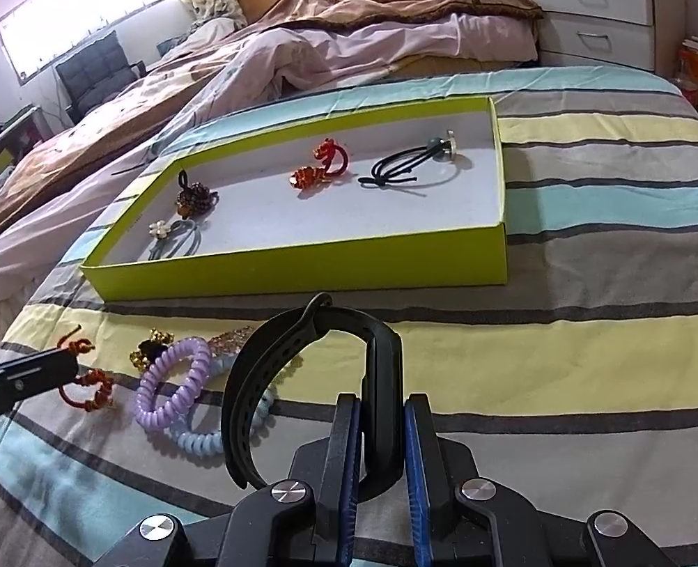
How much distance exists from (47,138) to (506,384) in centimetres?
272.8

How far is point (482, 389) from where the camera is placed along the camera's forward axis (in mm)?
155

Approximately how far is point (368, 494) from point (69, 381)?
0.574 ft

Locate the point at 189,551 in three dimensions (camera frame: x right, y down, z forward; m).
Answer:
(-0.029, 0.047, 0.062)

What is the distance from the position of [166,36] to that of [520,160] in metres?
3.013

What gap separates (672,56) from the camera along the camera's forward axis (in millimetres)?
876

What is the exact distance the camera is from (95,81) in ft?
7.045

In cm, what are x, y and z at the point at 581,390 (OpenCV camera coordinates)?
(8.6, 4.0, 14.0)

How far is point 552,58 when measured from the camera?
3.572ft

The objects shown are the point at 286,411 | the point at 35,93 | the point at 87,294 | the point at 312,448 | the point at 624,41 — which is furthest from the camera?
the point at 35,93

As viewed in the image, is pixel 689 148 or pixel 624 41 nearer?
pixel 689 148

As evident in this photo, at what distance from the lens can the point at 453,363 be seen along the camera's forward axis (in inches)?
6.60

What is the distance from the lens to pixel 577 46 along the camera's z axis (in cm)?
99.0

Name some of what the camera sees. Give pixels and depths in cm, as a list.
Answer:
- black wristband (311,335): 13.6 cm

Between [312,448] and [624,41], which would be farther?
[624,41]

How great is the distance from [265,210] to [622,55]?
3.833 feet

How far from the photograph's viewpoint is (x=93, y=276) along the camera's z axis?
0.865 ft

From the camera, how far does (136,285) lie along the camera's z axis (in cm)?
25.5
